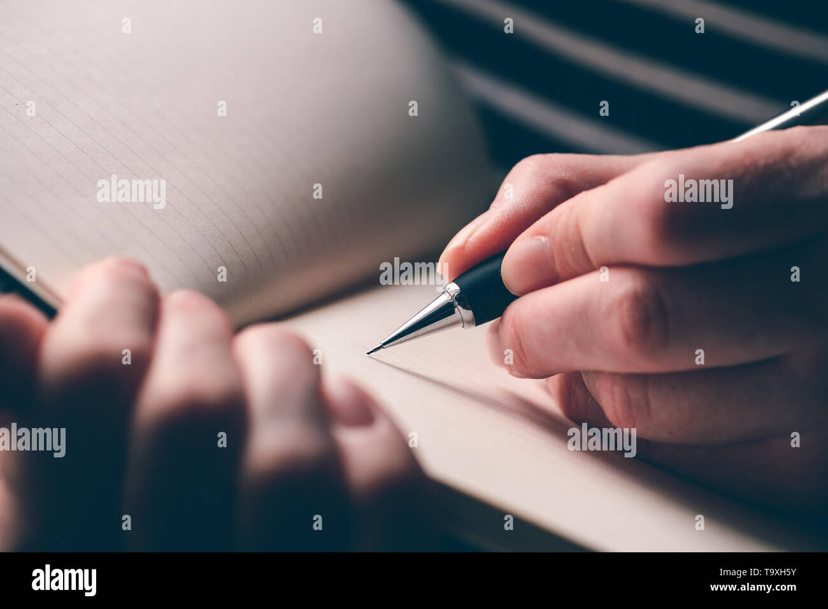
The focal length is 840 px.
pixel (741,165)/the metallic pen cone closer to camera	Pixel (741,165).
distance camera to pixel (345,174)	192 mm.
camera depth of pixel (242,138)	178 mm.
distance from camera to pixel (185,244)	157 mm.
